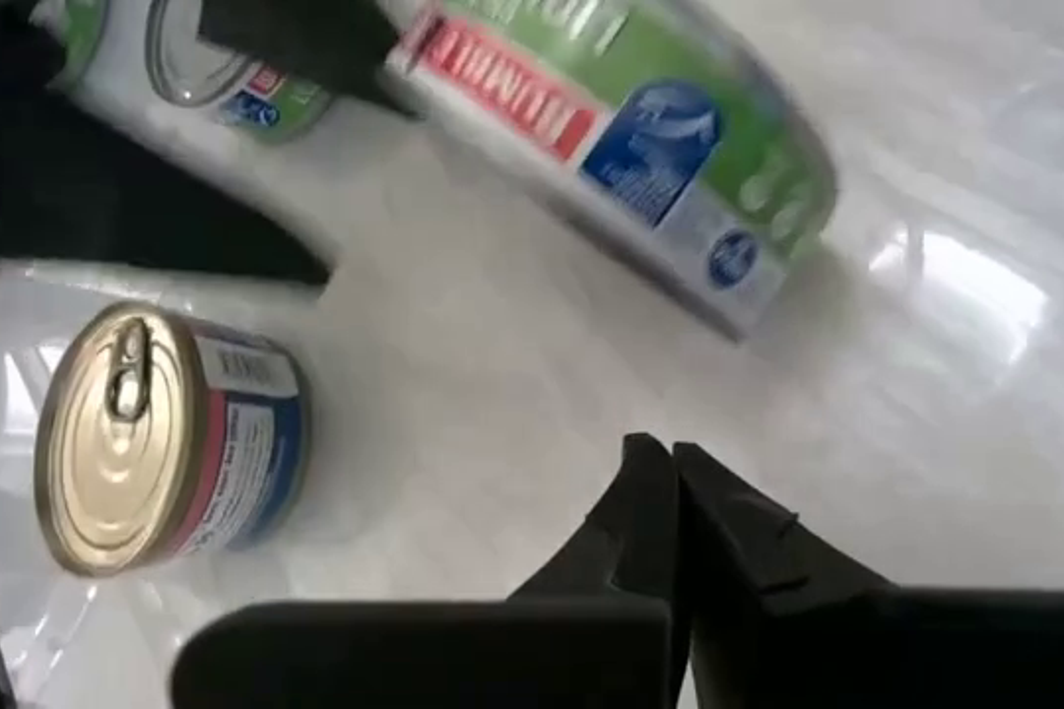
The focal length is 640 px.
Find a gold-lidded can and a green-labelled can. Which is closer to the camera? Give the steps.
Gold-lidded can: at (174, 416), depth ≈ 18.4 cm
Green-labelled can: at (274, 95), depth ≈ 23.3 cm
Depths: 18.4 < 23.3
Answer: gold-lidded can
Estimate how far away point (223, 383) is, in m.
0.190
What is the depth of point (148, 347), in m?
0.194
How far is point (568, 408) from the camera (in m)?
0.177
